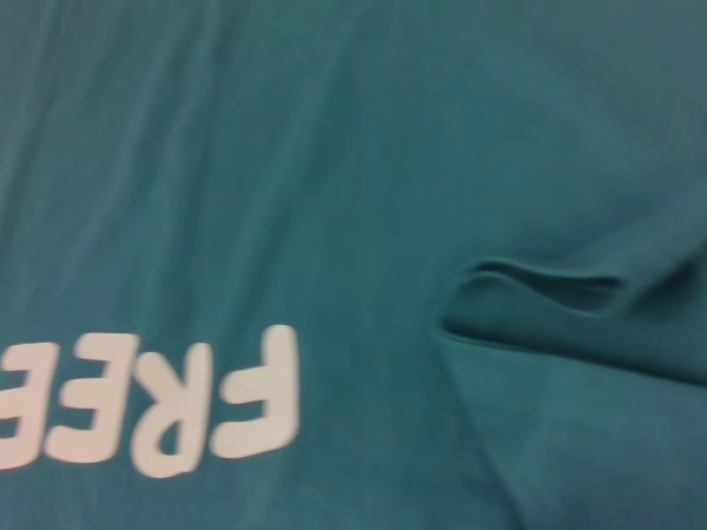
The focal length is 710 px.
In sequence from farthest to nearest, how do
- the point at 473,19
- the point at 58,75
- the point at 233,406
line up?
the point at 58,75, the point at 473,19, the point at 233,406

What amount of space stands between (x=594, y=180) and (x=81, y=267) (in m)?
0.223

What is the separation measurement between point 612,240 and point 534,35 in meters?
0.098

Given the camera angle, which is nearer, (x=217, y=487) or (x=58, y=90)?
(x=217, y=487)

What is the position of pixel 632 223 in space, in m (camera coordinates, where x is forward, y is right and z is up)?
(0.237, 0.092, 0.014)

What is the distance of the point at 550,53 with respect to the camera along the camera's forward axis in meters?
0.279

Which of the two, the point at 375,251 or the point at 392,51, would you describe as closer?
the point at 375,251

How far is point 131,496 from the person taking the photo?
0.876 feet

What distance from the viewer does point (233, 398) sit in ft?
0.879

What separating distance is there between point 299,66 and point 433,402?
0.172m

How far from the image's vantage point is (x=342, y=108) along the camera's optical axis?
308 mm

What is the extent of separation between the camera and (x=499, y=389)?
0.757ft

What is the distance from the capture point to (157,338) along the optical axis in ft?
0.963

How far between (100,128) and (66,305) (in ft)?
0.316

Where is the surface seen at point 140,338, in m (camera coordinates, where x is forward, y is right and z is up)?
(0.297, -0.088, -0.031)

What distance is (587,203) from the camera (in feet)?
0.810

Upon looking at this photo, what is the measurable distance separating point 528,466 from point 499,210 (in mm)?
91

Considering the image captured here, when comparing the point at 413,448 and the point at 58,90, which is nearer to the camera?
the point at 413,448

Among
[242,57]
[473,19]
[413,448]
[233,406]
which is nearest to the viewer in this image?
[413,448]

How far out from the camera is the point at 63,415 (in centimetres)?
29.5

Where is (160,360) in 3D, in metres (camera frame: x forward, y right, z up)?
(0.288, -0.077, -0.039)

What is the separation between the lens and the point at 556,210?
250 millimetres

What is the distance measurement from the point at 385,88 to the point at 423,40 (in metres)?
0.027
